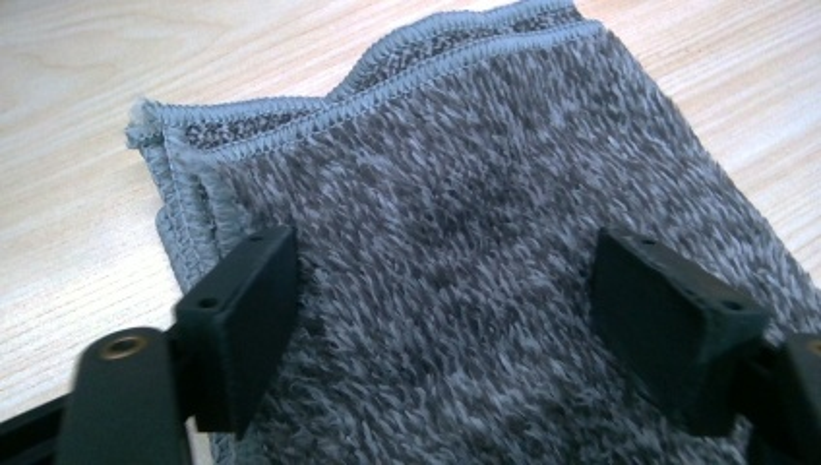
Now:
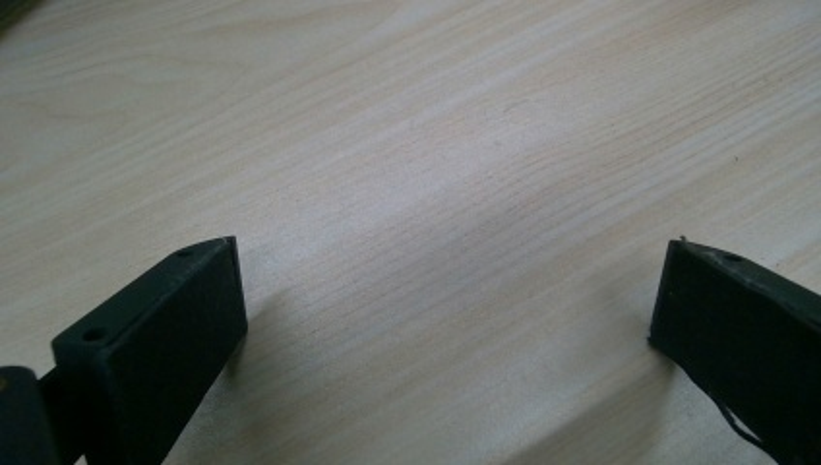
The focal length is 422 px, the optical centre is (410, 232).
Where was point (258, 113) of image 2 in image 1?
[236, 68]
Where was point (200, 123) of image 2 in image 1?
[183, 75]
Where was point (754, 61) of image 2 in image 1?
[679, 34]
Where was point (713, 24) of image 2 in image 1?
[648, 0]
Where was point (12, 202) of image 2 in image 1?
[12, 140]
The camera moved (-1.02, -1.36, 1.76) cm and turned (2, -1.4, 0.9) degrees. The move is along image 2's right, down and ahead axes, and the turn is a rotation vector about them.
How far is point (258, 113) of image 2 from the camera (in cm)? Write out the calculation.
Match in image 1: (236, 68)
Lens distortion: small
With the camera's turn undone = (236, 68) rotated by (-2, 1.4, -0.9) degrees = (248, 89)
Parallax in y = 89 - 113 = -24 px
Pixels from centre = 89 - 232 = -143 px
Depth = (focal length · move down - pixels from centre · move ahead) / parallax = (422 · (-1.36) - (-143) · 1.76) / (-24) = (-573.92 - (-251.68)) / (-24) = -322.24 / (-24) = 13.4 cm
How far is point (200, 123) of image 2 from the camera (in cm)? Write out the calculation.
Match in image 1: (183, 75)
Lens distortion: small
With the camera's turn undone = (183, 75) rotated by (-2, 1.4, -0.9) degrees = (196, 97)
Parallax in y = 97 - 123 = -26 px
Pixels from centre = 97 - 232 = -135 px
Depth = (focal length · move down - pixels from centre · move ahead) / parallax = (422 · (-1.36) - (-135) · 1.76) / (-26) = (-573.92 - (-237.6)) / (-26) = -336.32 / (-26) = 12.9 cm
